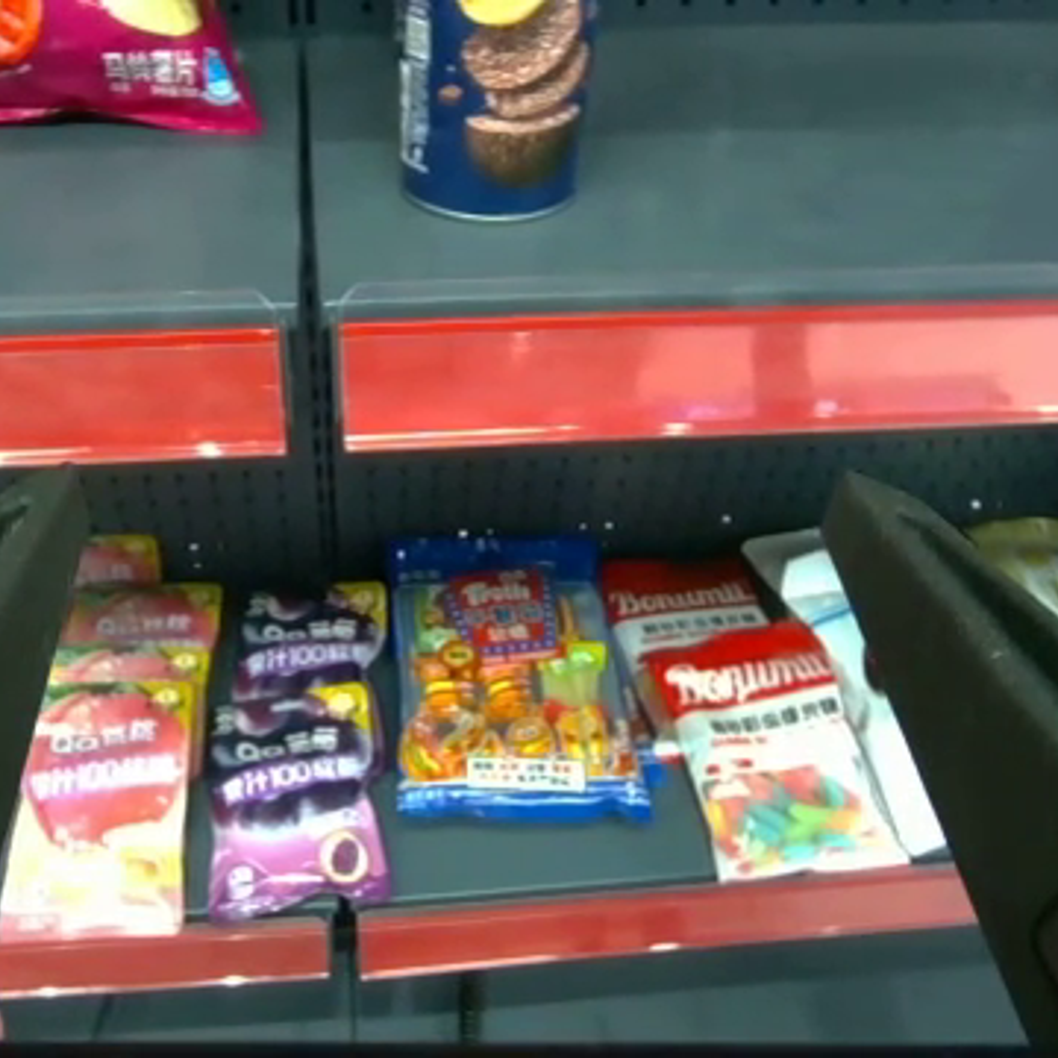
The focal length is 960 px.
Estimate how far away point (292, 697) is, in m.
0.68
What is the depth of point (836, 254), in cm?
32.8
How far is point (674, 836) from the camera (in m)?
0.62
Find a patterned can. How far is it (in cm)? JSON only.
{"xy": [498, 54], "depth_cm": 31.3}
